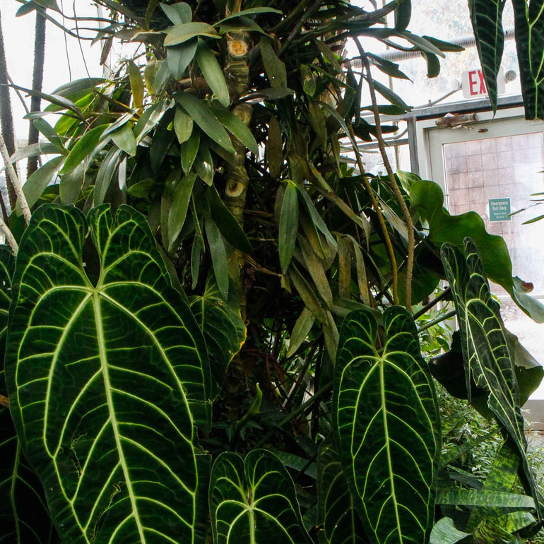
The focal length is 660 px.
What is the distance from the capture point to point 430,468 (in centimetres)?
85

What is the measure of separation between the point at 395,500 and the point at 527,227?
4.30 meters

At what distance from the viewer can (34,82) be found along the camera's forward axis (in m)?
1.34

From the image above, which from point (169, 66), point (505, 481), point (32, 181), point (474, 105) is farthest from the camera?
point (474, 105)

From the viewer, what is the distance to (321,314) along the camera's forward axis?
3.44ft

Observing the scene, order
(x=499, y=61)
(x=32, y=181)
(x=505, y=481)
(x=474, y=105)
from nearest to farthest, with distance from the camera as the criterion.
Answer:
1. (x=499, y=61)
2. (x=32, y=181)
3. (x=505, y=481)
4. (x=474, y=105)

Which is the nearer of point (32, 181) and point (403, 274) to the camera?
point (32, 181)

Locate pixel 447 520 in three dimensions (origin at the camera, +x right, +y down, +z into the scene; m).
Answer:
(0.35, 0.49, 1.27)

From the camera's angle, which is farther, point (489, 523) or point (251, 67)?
point (489, 523)

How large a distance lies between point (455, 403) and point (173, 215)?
167 cm

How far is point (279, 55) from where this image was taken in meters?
1.08

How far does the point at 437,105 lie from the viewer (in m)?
4.74

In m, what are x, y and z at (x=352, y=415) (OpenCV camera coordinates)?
(0.11, 0.19, 0.85)

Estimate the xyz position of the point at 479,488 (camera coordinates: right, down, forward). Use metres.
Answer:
(0.46, 0.48, 1.45)

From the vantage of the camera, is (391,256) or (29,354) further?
(391,256)

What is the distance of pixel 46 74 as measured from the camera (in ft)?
10.8

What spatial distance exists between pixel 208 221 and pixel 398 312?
315 millimetres

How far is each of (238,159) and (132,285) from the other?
400 millimetres

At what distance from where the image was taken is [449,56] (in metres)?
4.58

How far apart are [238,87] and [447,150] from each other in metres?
4.13

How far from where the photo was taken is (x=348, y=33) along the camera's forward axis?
1.10m

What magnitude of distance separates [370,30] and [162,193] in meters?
0.43

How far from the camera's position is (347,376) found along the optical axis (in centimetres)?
86
